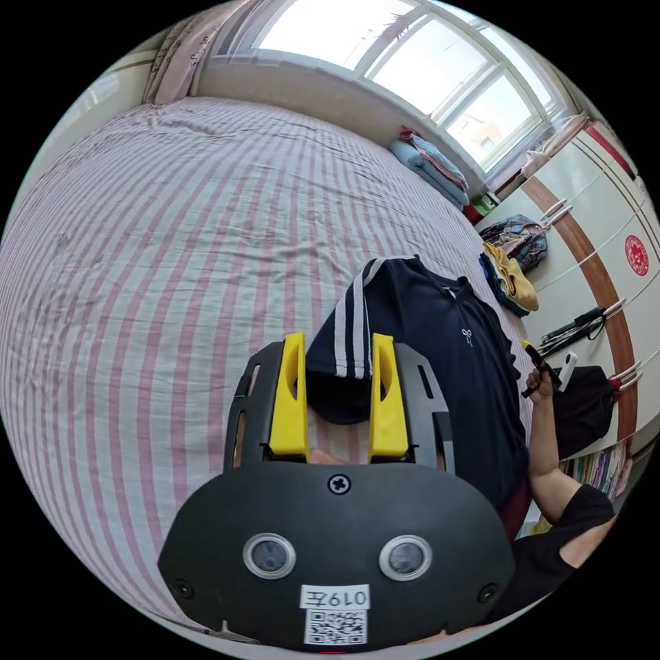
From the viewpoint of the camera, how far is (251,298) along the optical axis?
188 mm

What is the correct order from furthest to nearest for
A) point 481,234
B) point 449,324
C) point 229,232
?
point 481,234 > point 449,324 > point 229,232

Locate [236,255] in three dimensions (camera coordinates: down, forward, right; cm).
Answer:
(-9.3, 19.8, -11.3)

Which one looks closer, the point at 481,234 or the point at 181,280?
the point at 181,280

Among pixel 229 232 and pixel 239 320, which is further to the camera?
pixel 229 232

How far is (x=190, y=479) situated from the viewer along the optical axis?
4.11 inches

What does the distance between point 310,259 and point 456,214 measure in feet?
3.40

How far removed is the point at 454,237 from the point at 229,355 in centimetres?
82.3

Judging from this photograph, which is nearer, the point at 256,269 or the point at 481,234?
the point at 256,269

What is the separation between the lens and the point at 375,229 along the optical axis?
347 mm

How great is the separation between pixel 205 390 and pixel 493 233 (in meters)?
1.94

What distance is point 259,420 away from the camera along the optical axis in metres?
0.07

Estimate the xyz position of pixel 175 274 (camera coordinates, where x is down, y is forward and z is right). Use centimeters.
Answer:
(-6.3, 15.6, -16.5)

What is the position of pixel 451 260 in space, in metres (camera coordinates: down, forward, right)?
(-0.216, 0.471, 0.338)

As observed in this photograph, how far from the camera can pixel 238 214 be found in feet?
0.72

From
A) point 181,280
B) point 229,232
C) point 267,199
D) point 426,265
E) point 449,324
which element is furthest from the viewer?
point 426,265

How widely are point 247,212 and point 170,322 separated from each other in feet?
0.61

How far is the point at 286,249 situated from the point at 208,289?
111mm

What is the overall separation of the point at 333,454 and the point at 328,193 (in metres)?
0.44

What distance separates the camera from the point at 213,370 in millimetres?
148

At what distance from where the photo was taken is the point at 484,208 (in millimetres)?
1307

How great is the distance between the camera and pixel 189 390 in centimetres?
13.2

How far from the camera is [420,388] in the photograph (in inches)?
3.21
